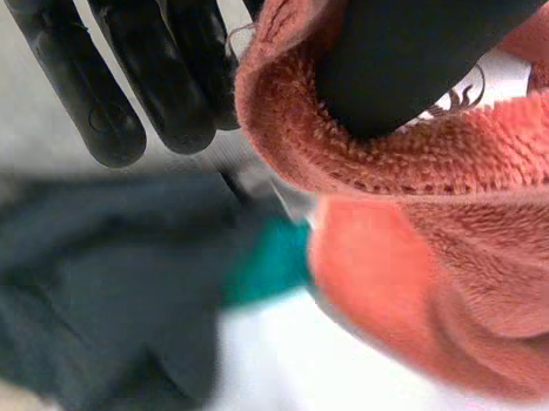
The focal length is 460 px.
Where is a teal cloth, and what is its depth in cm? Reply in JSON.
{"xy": [275, 268], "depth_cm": 35.0}
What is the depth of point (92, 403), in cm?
27.8
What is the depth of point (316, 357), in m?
0.28
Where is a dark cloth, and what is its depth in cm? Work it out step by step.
Pixel: (92, 307)
Endpoints: (54, 399), (137, 178)
Size in the image = sqrt((137 - 54)**2 + (399 - 178)**2) = 236 px
Actual size ~ 15.6 cm
Distance = focal length * actual size / size in the image = 460 * 15.6 / 236 = 30.4 cm
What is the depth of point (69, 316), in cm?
29.6
